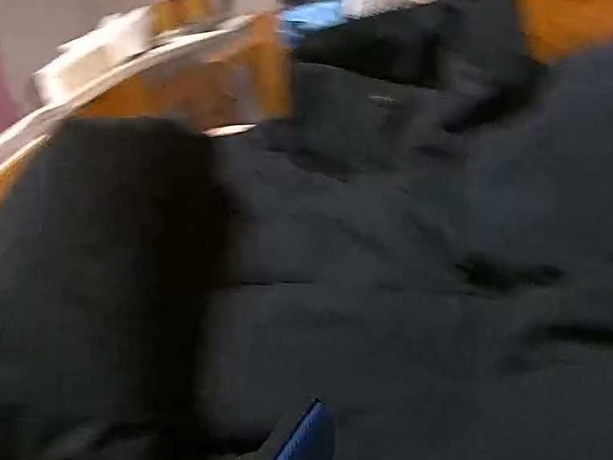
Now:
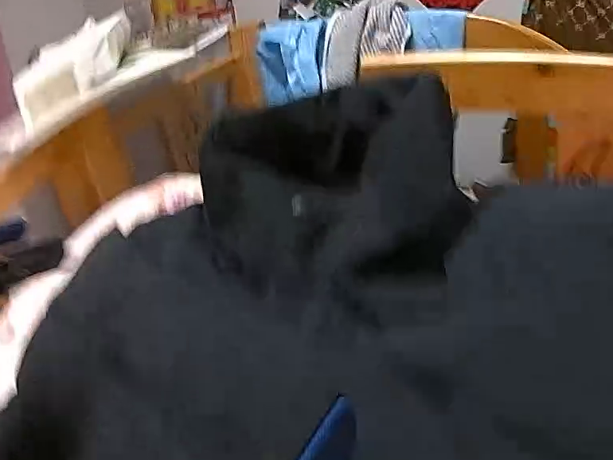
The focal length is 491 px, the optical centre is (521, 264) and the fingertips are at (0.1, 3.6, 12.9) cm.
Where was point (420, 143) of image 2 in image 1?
[496, 29]
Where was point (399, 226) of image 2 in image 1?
[478, 97]
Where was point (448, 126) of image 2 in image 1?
[516, 18]
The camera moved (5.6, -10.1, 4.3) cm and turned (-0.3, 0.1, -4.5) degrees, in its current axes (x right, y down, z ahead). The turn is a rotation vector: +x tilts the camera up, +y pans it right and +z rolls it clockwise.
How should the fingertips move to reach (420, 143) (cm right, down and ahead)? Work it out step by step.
In image 1: (496, 29)
Lens distortion: too large to triangulate
Depth by eye: about 27.3 cm
Right of the camera: about -5.8 cm
Down from the camera: about -7.0 cm
Offset = (right, down, depth) - fingertips = (-5.8, -7.0, 27.3) - (0.1, 3.6, 12.9) = (-5.9, -10.6, 14.4) cm
Between the fingers? no
